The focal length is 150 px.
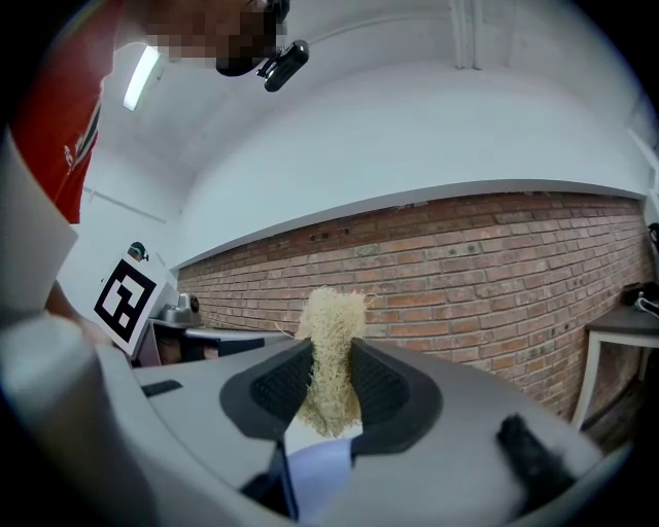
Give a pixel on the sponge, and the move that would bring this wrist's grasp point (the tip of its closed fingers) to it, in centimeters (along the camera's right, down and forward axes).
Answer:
[332,320], offset (0.6, -1.1, 0.5)

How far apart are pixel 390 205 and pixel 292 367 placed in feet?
2.290

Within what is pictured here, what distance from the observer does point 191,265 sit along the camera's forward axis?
1555mm

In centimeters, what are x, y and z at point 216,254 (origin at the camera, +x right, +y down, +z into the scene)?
(-109.5, -8.8, 127.2)

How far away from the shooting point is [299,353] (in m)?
0.089

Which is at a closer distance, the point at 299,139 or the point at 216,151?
the point at 299,139

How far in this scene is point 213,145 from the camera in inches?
62.66

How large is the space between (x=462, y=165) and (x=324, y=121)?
36.48 inches

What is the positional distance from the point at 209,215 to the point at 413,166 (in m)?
1.658

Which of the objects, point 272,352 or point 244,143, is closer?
point 272,352

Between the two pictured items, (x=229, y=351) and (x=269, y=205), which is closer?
(x=229, y=351)

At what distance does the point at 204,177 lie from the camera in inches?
66.34

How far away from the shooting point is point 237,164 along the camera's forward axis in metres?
1.249

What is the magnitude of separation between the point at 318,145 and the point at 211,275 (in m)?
1.401

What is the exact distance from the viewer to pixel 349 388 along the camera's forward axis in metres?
0.100

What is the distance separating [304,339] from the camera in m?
0.108

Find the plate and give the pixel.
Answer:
(320, 468)

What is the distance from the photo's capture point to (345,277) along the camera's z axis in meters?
0.713

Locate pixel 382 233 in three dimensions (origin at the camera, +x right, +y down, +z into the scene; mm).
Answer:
(228, -142, 688)
